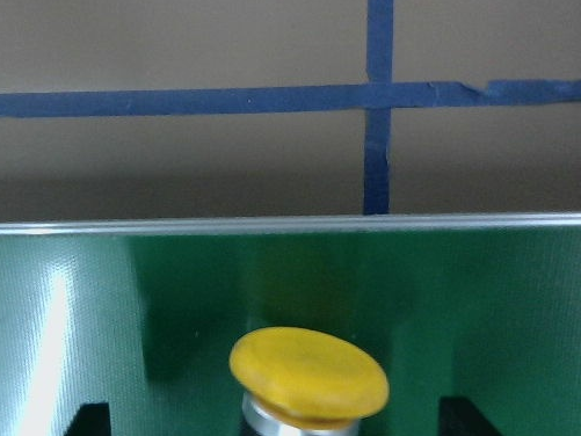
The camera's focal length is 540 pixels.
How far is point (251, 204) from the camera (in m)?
0.222
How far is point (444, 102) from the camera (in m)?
0.212
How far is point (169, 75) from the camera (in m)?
0.218
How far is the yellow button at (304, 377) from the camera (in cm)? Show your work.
Actual size ≈ 4.2 cm
Edges: (230, 359), (387, 398)
Apparent size = sqrt((387 - 230)^2 + (398 - 359)^2) = 162 px
Distance = focal length * actual size / apparent size = 540 * 4.2 / 162 = 14.0 cm
